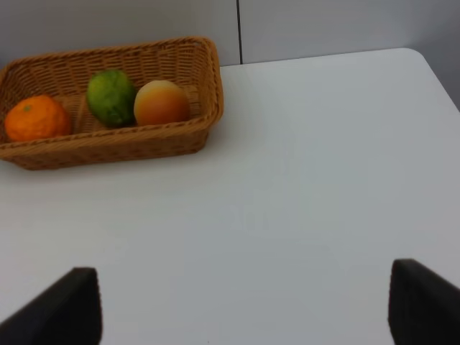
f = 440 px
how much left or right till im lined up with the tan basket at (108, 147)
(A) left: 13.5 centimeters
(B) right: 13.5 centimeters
(A) left: 13.5 centimeters
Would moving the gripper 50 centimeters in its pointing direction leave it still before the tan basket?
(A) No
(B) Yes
(A) No
